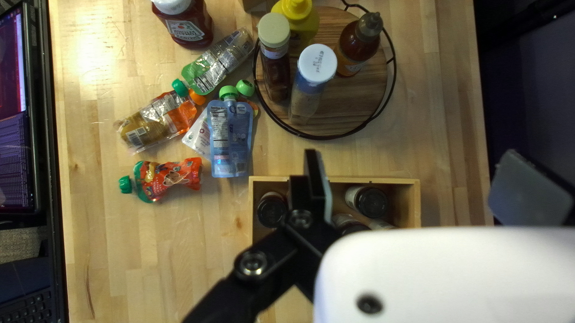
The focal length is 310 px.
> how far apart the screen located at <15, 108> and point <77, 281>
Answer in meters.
The distance separating the screen located at <15, 108> and point <77, 281> is roughly 0.320 m.
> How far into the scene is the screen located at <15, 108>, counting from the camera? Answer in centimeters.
Along the camera's viewing axis, the screen located at <15, 108> is 54.5 cm out.
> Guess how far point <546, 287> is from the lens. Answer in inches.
Point <546, 287> is at a depth of 2.7 in.
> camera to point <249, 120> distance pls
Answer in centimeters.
Along the camera's viewing axis, point <249, 120> is 54.7 cm out.
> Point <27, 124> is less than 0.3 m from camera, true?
nope
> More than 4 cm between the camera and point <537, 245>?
yep
